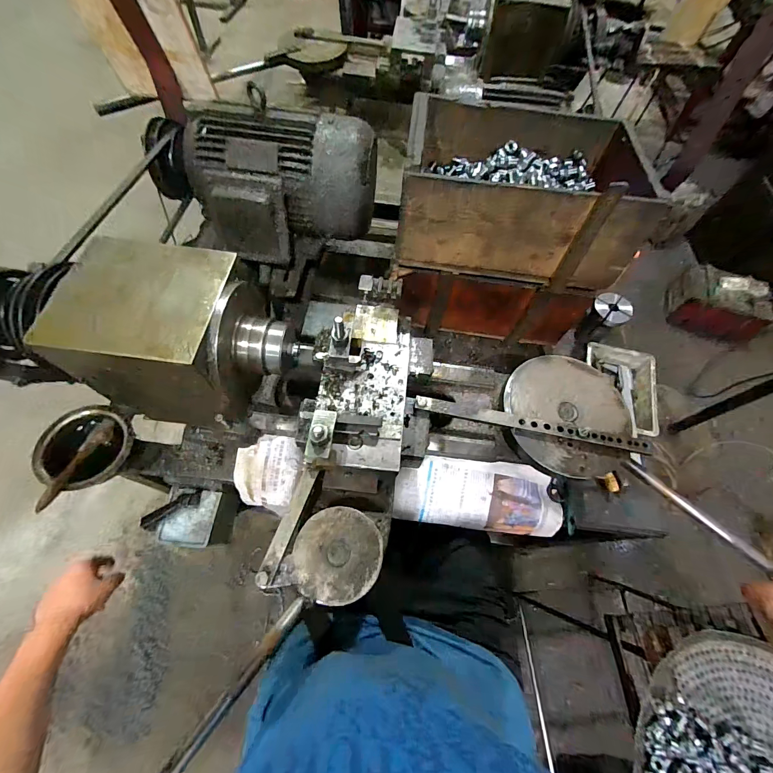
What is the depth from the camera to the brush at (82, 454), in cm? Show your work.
Edges: (114, 424), (34, 509)
Real span across the line of sight ~ 17.7 cm
Apparent span = sqrt((114 - 34)**2 + (509 - 424)**2) = 117 px
Focal length ~ 360 px
Depth = focal length * real span / apparent span = 360 * 17.7 / 117 = 54.5 cm
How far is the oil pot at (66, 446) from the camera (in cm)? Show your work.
Edges: (33, 448), (131, 447)
Real span across the line of sight ~ 15.6 cm
Apparent span = sqrt((131 - 33)**2 + (448 - 447)**2) = 98 px
Depth = focal length * real span / apparent span = 360 * 15.6 / 98 = 57.3 cm
